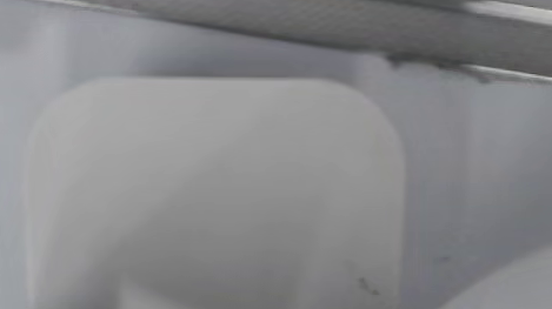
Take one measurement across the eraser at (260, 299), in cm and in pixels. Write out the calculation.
Real size ~ 6.0 cm
Endpoints: (30, 299), (397, 299)
Size in pixels = 397 - 30 = 367 px
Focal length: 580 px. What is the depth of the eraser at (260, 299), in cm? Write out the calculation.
Distance = focal length * real size / size in pixels = 580 * 6.0 / 367 = 9.5 cm
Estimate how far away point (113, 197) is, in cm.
9.2
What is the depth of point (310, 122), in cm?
9.0
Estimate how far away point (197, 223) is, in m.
0.092
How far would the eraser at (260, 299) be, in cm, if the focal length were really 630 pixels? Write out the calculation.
Distance = focal length * real size / size in pixels = 630 * 6.0 / 367 = 10.3 cm
